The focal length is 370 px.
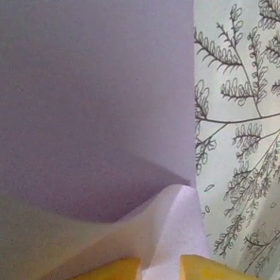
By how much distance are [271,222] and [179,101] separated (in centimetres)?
10.1

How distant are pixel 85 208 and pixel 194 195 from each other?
0.04 m

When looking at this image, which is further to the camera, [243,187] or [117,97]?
[243,187]

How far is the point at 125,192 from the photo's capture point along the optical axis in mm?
86

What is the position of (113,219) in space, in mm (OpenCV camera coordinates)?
(-6, 18, 85)

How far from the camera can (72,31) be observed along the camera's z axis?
0.213 feet

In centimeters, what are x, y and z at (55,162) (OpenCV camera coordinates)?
(-1.6, 0.4, 7.0)

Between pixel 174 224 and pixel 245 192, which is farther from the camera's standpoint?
pixel 245 192

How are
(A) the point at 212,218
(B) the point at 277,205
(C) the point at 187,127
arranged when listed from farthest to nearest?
(B) the point at 277,205 > (A) the point at 212,218 > (C) the point at 187,127

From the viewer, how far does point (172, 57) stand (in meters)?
0.08

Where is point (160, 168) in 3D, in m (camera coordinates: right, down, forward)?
(0.005, 0.007, 0.092)

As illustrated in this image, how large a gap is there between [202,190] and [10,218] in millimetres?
63

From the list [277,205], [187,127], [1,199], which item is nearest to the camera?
[1,199]

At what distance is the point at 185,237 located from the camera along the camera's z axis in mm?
102

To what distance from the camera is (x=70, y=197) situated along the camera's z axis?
0.07 m

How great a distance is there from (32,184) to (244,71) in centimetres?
7.2

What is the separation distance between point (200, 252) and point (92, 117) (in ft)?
0.20

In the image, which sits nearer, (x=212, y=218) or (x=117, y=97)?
(x=117, y=97)

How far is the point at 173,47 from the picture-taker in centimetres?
8.3

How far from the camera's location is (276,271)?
19.2 cm

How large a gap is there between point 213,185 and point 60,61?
0.07m

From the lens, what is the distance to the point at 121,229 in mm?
86

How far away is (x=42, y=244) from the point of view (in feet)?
0.24
